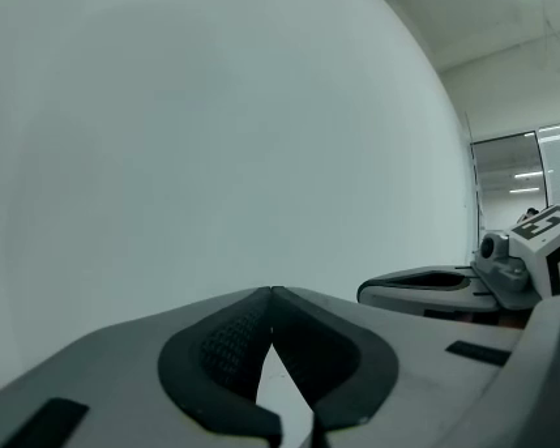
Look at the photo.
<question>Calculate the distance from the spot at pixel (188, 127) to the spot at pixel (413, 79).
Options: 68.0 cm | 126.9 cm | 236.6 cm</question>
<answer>126.9 cm</answer>
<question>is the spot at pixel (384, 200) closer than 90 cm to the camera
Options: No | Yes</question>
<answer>Yes</answer>
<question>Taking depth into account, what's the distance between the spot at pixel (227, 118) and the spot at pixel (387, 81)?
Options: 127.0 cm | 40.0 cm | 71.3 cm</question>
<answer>71.3 cm</answer>
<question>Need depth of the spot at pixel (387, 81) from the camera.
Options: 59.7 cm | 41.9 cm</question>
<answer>59.7 cm</answer>
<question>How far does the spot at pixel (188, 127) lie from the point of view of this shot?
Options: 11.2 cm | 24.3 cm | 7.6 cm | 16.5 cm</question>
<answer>24.3 cm</answer>
